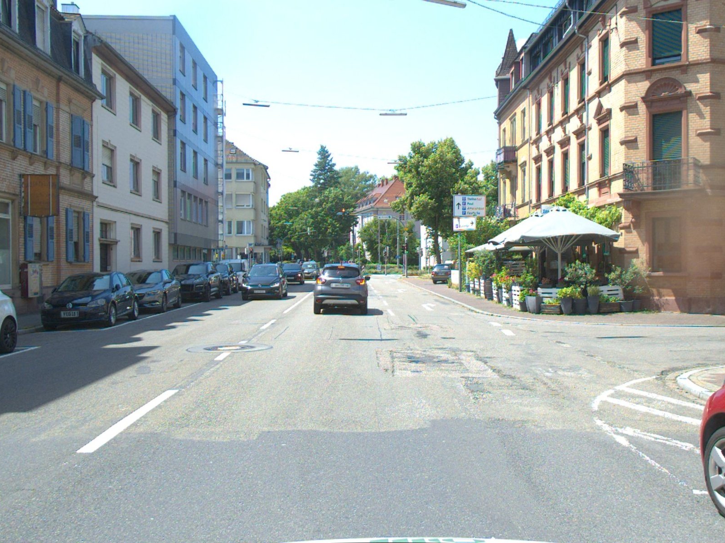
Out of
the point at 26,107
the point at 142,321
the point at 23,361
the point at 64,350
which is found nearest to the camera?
the point at 23,361

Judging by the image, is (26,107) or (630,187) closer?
(26,107)

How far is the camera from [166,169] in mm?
41183

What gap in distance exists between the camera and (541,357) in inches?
506

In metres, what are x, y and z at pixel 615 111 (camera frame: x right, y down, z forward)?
(9.31, -5.62, 26.58)

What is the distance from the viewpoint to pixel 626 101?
25.6 metres

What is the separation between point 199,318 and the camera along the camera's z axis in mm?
22336

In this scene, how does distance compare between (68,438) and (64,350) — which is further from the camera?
(64,350)

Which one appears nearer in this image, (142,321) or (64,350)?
(64,350)

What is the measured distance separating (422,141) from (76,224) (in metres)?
43.7

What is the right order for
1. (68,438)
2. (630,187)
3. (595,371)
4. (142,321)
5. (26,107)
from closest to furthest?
(68,438) → (595,371) → (142,321) → (26,107) → (630,187)

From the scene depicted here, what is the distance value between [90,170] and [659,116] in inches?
845

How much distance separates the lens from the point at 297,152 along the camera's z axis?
5569cm

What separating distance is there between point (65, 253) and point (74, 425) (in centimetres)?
2104

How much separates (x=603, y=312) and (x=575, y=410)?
17407 millimetres

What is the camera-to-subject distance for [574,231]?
83.2 feet

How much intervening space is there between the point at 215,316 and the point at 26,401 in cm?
1452

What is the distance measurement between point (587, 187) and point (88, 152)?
65.8 ft

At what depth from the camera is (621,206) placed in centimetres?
2613

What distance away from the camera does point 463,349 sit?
1410cm

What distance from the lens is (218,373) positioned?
1054 cm

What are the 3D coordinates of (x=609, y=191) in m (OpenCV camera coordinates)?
(9.30, -2.88, 27.20)

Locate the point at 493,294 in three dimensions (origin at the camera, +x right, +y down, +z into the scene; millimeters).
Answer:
(5883, 1002, 32609)
